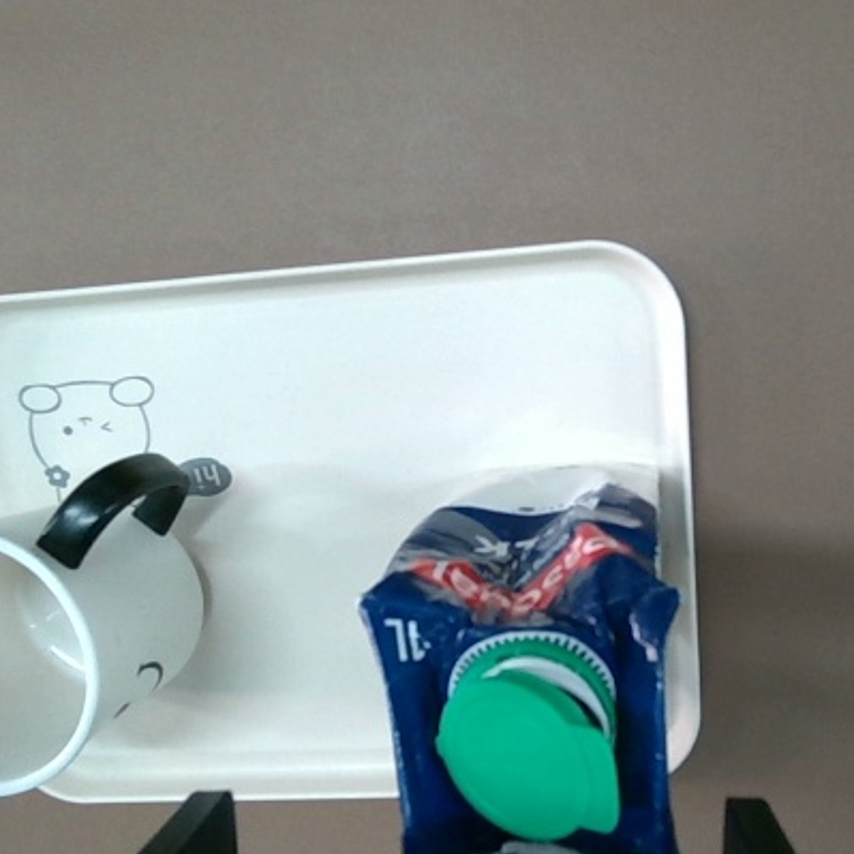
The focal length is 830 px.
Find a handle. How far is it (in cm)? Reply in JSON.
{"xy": [144, 476], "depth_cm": 30.0}
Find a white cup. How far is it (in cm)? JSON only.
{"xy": [7, 636], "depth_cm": 33.4}
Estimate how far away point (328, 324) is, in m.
0.333
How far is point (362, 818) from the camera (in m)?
0.369
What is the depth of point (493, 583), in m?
0.213
